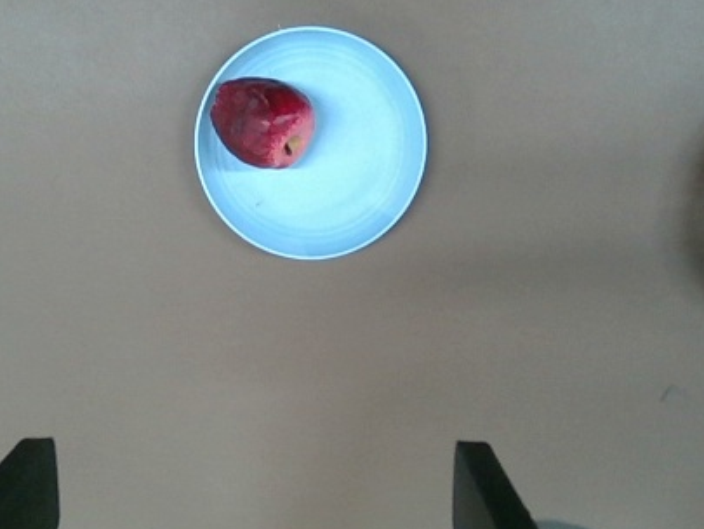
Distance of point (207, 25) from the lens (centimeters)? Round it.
about 57 centimetres

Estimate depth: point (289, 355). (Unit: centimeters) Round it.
about 64 centimetres

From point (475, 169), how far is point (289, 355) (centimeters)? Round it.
about 24 centimetres

